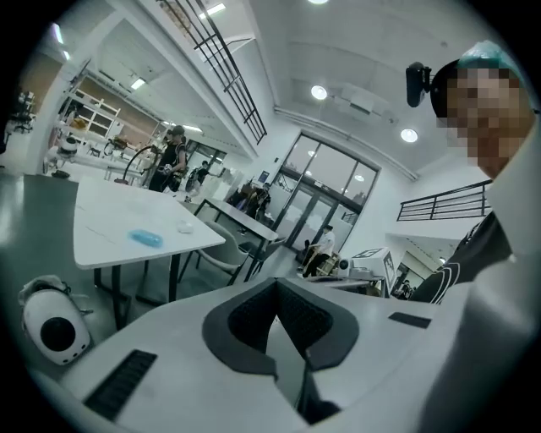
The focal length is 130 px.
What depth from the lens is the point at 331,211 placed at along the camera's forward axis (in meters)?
4.411

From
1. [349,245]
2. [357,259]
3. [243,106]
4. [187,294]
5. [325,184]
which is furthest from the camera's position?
[325,184]

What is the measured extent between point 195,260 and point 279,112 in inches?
226.71

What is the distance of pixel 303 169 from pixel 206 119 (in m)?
3.829

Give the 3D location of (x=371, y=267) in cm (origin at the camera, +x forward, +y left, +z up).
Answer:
(16.8, -15.8, -8.3)

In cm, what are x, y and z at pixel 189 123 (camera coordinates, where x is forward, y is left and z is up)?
(366.3, 309.4, 342.6)

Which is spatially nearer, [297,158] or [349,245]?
[349,245]

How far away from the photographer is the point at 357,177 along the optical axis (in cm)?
430.2

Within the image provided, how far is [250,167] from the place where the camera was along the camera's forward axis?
4.823 metres

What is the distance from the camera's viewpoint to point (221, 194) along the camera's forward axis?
4494 mm

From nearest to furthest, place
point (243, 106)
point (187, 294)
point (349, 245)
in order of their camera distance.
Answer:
point (187, 294), point (243, 106), point (349, 245)

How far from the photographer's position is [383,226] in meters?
3.661

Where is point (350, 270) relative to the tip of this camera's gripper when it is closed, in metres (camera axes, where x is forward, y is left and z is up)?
(0.082, -0.125, -0.040)

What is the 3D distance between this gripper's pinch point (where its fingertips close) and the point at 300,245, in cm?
467.6

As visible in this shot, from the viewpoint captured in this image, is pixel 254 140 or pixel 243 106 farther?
pixel 254 140

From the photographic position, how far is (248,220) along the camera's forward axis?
6.063 ft

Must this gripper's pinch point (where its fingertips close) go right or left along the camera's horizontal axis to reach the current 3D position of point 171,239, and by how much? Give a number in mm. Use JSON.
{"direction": "left", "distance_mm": 430}

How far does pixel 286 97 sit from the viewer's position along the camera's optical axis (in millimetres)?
4006

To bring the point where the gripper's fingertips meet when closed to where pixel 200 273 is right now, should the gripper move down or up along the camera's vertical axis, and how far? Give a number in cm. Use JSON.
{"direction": "down", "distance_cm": 60.9}

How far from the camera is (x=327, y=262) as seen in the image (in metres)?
3.033

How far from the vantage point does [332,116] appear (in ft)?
12.464

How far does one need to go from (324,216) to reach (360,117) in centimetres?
369.9

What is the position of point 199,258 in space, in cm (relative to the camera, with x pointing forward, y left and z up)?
(129.7, 82.6, -48.2)

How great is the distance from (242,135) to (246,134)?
0.473 feet

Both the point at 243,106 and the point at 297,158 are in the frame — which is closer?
the point at 243,106

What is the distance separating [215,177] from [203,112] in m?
2.322

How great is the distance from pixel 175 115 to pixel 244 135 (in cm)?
294.5
